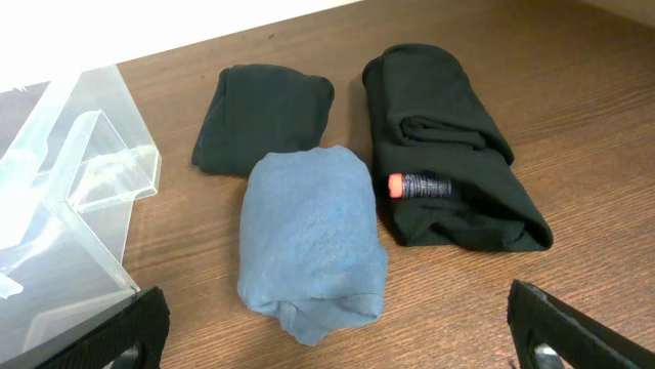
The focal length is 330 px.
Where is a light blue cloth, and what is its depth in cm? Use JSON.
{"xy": [312, 272], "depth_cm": 18.2}
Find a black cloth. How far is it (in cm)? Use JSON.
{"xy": [435, 133], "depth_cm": 25.9}
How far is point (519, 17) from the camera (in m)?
0.489
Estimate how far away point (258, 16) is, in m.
0.562
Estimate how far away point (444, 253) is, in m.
0.245
